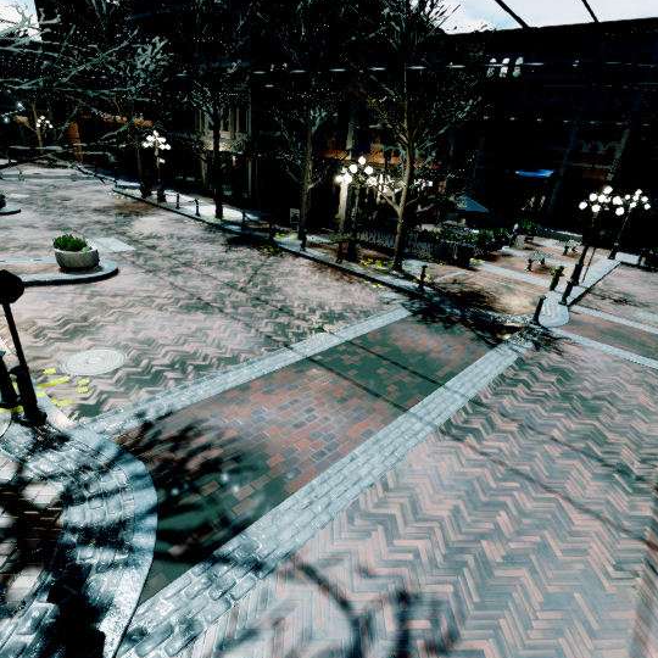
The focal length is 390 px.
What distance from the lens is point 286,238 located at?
17.9 meters

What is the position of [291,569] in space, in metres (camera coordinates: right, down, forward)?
(-0.38, 2.52, 4.00)

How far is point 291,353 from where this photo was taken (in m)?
8.31

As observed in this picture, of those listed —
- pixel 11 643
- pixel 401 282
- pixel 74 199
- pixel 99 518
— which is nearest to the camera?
pixel 11 643

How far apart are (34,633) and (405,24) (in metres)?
14.7

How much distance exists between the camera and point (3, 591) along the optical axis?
3.65 m

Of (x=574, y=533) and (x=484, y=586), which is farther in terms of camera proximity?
(x=574, y=533)

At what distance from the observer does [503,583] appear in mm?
3998

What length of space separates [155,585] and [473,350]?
7.80 meters

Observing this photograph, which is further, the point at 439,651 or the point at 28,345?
the point at 28,345

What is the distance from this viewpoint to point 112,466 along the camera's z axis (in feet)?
16.7

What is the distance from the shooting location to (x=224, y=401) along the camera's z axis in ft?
21.6

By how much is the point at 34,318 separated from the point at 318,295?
6838 millimetres

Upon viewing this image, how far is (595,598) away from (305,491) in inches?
134

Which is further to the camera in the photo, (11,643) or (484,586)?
(484,586)

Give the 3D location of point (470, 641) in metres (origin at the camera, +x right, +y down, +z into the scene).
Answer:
(1.33, 2.93, 3.46)

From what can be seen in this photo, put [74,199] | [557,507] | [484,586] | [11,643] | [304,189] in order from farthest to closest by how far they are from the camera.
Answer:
[74,199] > [304,189] > [557,507] > [484,586] > [11,643]

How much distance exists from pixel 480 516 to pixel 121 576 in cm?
407

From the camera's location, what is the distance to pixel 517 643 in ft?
11.4

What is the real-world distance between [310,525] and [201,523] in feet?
4.04

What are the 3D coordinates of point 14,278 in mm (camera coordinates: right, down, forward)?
(-4025, -636, 5252)

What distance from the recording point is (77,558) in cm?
394

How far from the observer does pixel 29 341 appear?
7.89 metres
